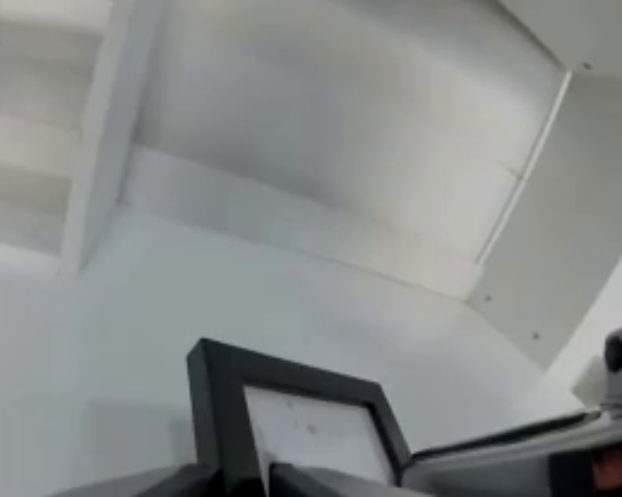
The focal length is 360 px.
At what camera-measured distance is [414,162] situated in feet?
2.058

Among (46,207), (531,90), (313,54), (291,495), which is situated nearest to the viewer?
(291,495)

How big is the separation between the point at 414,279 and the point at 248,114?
0.405 metres

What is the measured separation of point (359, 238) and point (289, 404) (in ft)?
1.568

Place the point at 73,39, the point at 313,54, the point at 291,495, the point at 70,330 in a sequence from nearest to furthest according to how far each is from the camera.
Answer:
the point at 291,495
the point at 70,330
the point at 73,39
the point at 313,54

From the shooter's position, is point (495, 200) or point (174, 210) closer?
point (174, 210)

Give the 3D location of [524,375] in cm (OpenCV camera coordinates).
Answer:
(32.3, 17.8, 49.9)

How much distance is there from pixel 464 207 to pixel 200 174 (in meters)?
0.495

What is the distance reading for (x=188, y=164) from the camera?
0.459 meters

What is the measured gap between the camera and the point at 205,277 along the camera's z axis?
1.132 ft

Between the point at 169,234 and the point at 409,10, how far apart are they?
19.49 inches

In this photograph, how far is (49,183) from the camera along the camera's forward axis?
366mm

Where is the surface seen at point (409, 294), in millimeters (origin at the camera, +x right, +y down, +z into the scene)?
(165, 74, 607)

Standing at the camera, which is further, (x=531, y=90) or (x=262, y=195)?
(x=531, y=90)

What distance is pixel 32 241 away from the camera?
240 mm

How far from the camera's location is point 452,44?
570 mm

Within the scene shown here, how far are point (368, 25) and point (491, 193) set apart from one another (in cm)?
38.7

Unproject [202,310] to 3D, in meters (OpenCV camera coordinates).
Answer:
(-0.089, 0.051, 0.286)

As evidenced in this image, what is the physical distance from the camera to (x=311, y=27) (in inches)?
19.59

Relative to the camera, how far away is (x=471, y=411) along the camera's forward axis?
1.083 ft

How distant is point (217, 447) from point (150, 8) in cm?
32.3

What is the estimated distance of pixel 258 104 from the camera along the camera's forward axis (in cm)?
51.6

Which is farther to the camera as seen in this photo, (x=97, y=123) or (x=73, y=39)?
(x=73, y=39)
